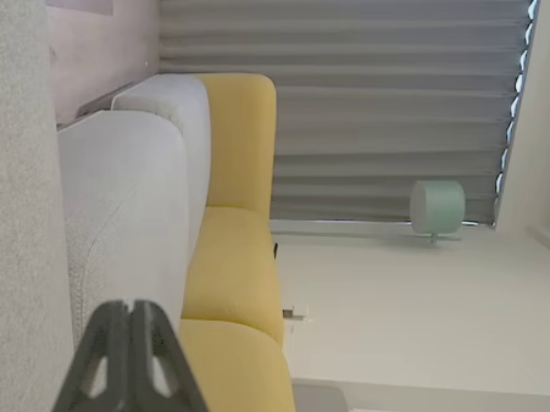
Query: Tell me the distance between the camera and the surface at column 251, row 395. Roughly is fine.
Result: 1.4m
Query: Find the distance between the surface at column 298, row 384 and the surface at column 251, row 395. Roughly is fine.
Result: 0.7m
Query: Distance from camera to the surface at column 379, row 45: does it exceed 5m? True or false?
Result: False
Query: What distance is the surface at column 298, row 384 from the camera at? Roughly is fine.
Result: 2.0m
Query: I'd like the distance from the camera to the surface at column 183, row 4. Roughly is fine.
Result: 3.5m
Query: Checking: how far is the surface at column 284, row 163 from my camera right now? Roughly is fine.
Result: 3.8m
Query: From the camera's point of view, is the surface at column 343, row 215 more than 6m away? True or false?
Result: False
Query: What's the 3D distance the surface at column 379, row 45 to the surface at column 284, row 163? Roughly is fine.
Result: 0.8m
